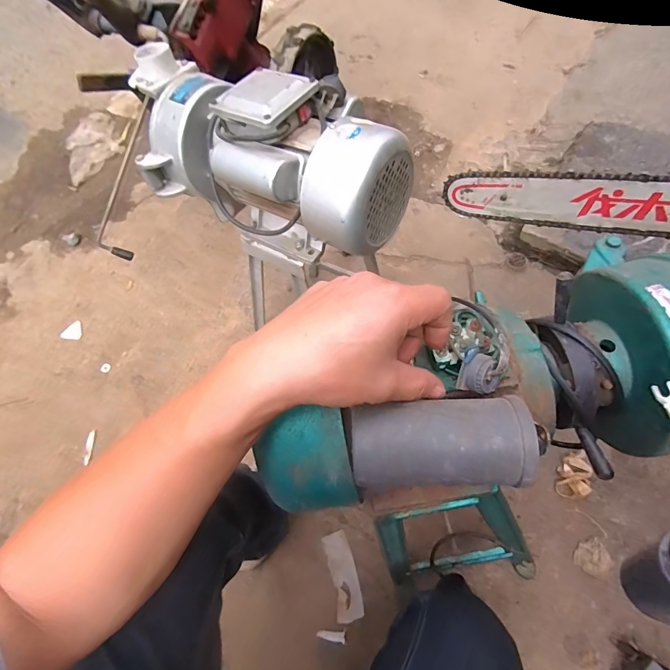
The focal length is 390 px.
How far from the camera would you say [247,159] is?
467 mm

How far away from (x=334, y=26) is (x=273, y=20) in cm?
25.2

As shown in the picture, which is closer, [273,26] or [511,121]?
[511,121]

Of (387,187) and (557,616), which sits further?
(557,616)

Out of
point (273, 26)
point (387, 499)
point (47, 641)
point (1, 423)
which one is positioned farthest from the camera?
point (273, 26)

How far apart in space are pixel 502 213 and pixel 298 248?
0.306 m

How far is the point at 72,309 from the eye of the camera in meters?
1.032

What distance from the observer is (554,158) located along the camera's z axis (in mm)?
1115

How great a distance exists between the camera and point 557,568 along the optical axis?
24.32 inches

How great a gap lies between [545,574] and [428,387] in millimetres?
575

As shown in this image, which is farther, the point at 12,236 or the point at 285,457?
the point at 12,236

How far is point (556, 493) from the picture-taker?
68.6 cm

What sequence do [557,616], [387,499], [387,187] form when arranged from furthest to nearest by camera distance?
1. [557,616]
2. [387,187]
3. [387,499]

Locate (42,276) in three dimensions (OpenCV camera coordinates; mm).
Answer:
(-834, -166, 1101)

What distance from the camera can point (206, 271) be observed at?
1.036 m

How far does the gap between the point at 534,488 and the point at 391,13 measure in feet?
5.738

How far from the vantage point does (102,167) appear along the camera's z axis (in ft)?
4.107

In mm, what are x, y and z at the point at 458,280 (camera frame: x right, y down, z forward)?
(302, -133, 943)

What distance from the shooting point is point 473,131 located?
1.229 metres

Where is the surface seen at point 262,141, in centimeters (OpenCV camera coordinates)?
(-8.8, -23.6, 47.1)

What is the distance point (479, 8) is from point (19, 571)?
205.3cm

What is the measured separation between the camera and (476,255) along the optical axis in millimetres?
976

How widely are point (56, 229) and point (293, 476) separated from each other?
1.261 meters
